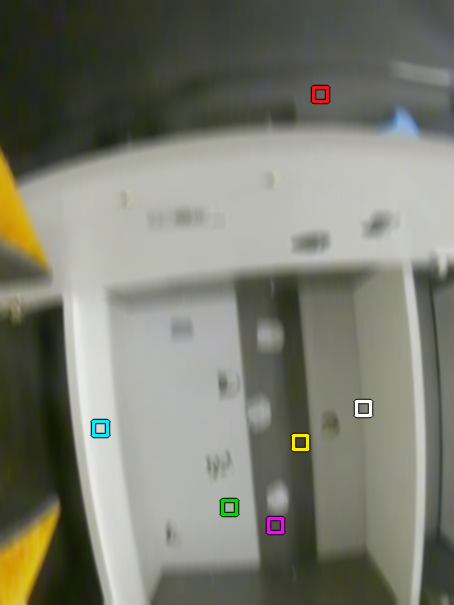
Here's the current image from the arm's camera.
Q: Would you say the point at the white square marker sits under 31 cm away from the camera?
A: no
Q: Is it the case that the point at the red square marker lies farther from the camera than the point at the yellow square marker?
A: yes
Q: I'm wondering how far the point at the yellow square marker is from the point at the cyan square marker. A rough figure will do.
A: Close to 38 cm.
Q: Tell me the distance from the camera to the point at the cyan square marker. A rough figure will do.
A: 51 cm from the camera.
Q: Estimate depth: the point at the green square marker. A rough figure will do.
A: It's about 67 cm away.
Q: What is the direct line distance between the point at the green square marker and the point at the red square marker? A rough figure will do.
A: That's roughly 103 cm.
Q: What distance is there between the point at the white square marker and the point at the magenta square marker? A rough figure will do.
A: 27 cm or so.
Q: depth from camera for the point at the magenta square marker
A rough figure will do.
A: Roughly 66 cm.
